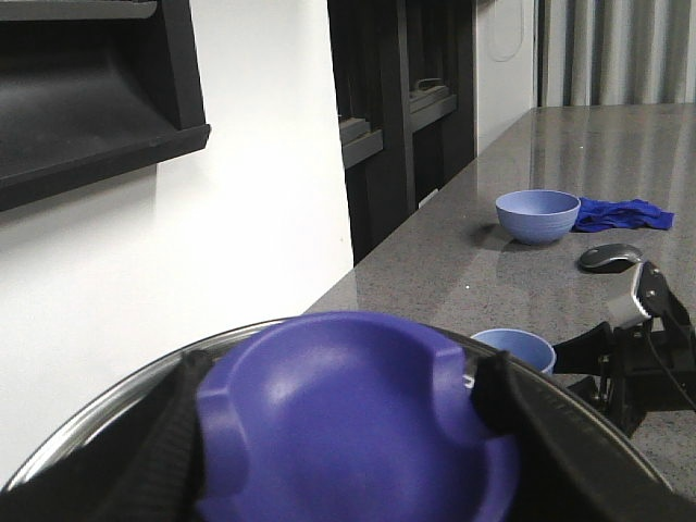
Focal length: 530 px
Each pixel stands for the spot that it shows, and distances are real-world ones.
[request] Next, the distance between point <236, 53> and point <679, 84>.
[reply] 210.3 centimeters
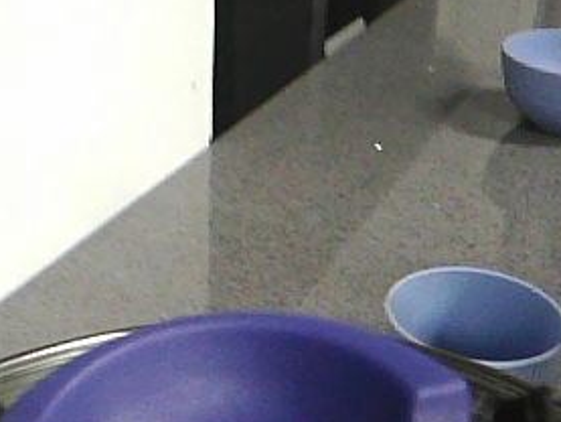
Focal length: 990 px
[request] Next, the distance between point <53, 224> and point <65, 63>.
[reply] 11.1 centimeters
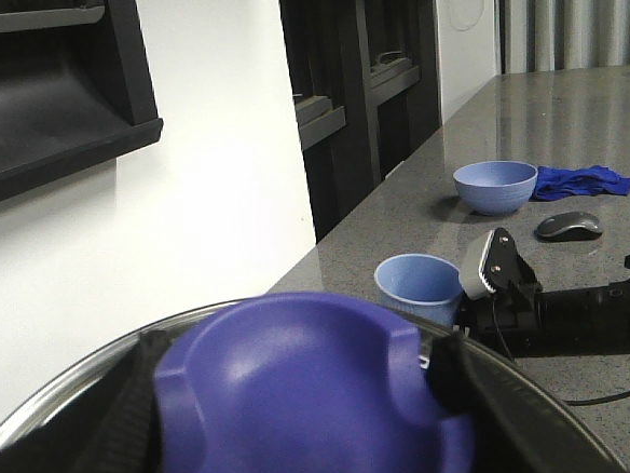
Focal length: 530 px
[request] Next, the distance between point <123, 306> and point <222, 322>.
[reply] 51.9 centimeters
